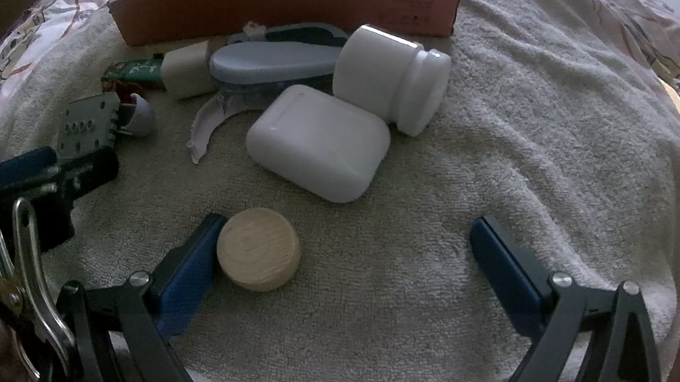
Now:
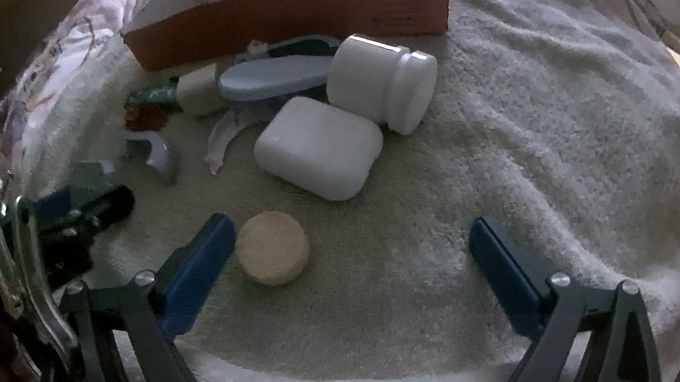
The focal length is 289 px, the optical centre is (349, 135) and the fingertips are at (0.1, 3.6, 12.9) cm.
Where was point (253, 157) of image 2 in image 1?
[243, 147]
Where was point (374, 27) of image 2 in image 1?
[378, 23]
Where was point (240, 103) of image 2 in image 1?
[231, 86]
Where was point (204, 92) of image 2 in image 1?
[193, 70]
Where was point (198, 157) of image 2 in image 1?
[179, 143]
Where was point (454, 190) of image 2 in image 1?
[461, 197]
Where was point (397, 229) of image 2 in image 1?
[401, 235]
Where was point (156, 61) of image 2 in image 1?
[141, 35]
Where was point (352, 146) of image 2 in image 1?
[358, 143]
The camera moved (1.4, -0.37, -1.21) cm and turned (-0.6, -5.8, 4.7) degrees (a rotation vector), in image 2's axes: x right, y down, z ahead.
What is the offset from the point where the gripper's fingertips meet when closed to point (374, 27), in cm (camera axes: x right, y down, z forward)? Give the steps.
Same point in image 1: (378, 23)
Lens distortion: small
Without the rotation = (378, 23) rotated by (0.6, 5.8, -4.7) degrees = (398, 15)
Parallax in x = 398 - 374 = 24 px
Pixels from centre = 398 - 349 = 49 px
Depth = (focal length * move right - pixels from centre * move ahead) / parallax = (289 * 1.4 - 49 * (-1.21)) / 24 = (404.6 - (-59.29)) / 24 = 463.89 / 24 = 19.3 cm
Right of the camera ≈ 1.8 cm
Down from the camera ≈ -7.6 cm
From the fingertips = (right, down, depth) - fingertips = (1.8, -7.6, 19.3) - (0.1, 3.6, 12.9) = (1.7, -11.2, 6.4) cm
Between the fingers? no
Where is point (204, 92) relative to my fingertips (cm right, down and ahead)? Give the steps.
Same point in image 1: (193, 70)
Lens distortion: too large to triangulate
Estimated depth ≈ 15.9 cm
Right of the camera ≈ -8.8 cm
Down from the camera ≈ -2.6 cm
From the fingertips = (right, down, depth) - fingertips = (-8.8, -2.6, 15.9) - (0.1, 3.6, 12.9) = (-8.9, -6.2, 3.0) cm
Between the fingers? no
